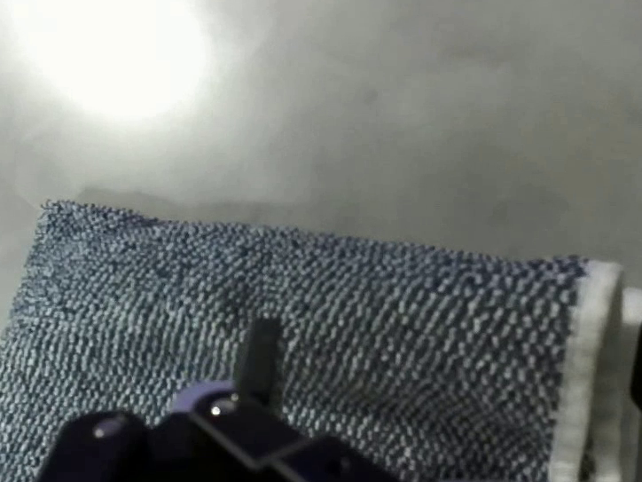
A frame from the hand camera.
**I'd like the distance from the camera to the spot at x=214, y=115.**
261 mm or so.

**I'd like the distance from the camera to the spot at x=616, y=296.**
155 mm or so.

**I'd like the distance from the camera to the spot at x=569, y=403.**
153 mm or so.

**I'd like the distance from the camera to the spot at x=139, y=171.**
270 mm or so.

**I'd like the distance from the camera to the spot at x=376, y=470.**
90 mm or so.

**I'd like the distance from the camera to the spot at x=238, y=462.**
102 mm or so.

